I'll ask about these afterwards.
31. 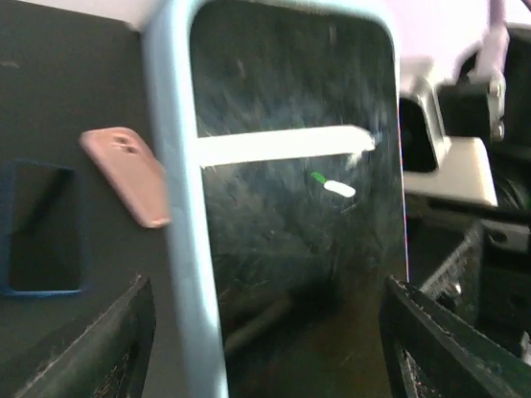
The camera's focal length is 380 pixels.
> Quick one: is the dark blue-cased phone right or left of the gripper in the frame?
left
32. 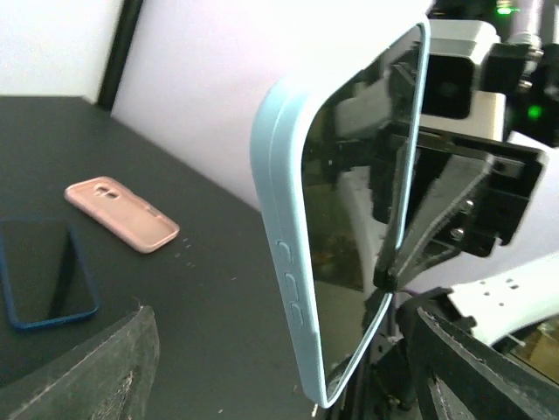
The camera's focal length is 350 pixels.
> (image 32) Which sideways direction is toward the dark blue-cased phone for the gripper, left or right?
left
